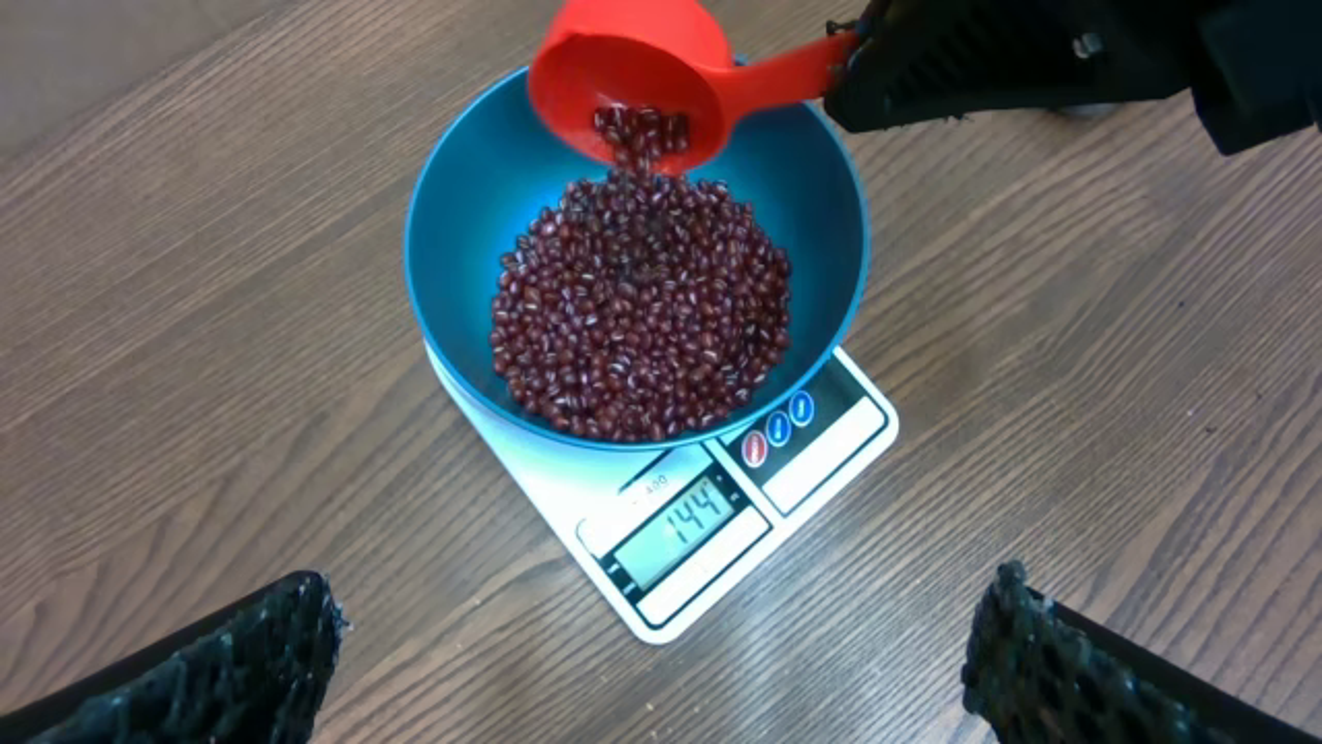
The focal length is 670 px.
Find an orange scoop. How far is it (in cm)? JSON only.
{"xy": [635, 52], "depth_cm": 18.7}
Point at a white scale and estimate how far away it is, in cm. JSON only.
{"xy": [668, 519], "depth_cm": 29.2}
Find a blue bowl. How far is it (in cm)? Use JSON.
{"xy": [498, 172], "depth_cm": 29.1}
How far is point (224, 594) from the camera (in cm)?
30.2
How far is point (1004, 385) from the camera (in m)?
0.33
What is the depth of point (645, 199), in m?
0.30
